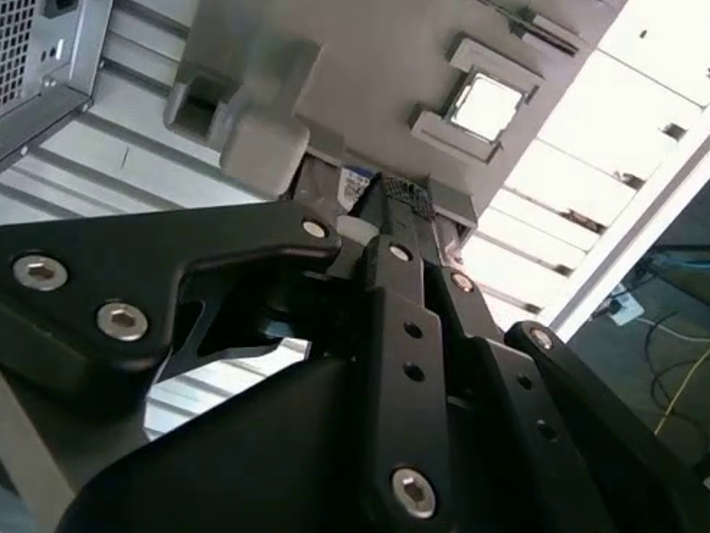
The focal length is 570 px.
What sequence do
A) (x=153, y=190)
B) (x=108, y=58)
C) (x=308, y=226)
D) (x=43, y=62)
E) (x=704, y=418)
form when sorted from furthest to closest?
(x=704, y=418) → (x=153, y=190) → (x=108, y=58) → (x=43, y=62) → (x=308, y=226)

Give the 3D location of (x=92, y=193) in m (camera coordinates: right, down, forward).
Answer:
(-0.184, -0.051, 0.399)

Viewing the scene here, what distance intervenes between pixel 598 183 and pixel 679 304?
1.220 m

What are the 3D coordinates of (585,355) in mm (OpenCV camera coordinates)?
(616, 236, 1529)

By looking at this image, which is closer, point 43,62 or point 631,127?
point 43,62

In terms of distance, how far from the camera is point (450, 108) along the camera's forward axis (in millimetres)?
338

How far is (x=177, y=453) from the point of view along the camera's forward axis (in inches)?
2.63

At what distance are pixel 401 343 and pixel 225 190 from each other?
1.058ft

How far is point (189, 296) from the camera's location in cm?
9.4

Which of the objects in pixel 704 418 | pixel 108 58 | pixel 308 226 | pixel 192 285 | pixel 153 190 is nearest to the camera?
pixel 192 285

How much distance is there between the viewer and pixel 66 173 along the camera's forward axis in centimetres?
39.1

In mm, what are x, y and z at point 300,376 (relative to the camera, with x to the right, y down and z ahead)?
(-8, 17, 88)

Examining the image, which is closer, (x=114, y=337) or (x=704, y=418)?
(x=114, y=337)

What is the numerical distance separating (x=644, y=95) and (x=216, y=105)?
26.2 cm

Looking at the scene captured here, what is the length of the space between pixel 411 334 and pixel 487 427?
2.0 cm

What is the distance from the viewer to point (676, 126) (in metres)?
0.359

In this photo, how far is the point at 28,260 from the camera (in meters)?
0.076

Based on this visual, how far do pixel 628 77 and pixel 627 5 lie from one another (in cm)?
4.3

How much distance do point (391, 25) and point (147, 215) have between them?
268mm

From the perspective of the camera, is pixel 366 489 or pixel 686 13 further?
pixel 686 13

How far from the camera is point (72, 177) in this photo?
0.392 m

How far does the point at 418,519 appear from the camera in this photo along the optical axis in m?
0.065

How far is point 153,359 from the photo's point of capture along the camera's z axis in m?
0.073
